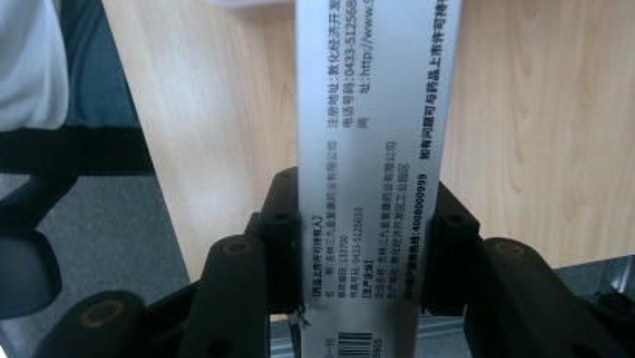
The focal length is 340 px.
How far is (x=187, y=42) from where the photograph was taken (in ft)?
0.883

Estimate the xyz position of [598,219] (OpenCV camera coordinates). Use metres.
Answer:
(0.319, 0.047, 0.377)

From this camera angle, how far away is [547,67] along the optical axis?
12.13 inches

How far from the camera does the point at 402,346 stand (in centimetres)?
8.7

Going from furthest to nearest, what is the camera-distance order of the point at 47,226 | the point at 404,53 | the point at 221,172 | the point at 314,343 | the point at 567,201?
the point at 47,226 > the point at 567,201 > the point at 221,172 > the point at 314,343 > the point at 404,53

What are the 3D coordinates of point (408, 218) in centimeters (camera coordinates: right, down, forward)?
(2.1, 0.9, 7.7)

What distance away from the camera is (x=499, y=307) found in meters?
0.061

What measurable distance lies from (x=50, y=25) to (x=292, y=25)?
0.201 meters

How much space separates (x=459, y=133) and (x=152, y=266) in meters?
0.973

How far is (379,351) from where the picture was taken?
0.088m

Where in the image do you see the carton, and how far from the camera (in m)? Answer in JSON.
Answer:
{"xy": [371, 111], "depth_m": 0.069}

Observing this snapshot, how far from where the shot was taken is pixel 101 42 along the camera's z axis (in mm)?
301

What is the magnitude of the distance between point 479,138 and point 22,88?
42.9 centimetres

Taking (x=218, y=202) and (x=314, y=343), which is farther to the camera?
(x=218, y=202)

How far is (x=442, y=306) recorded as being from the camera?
0.081 meters

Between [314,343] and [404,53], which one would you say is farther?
[314,343]

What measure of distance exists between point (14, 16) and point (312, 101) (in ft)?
1.081

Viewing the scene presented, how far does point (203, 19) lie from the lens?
0.868ft
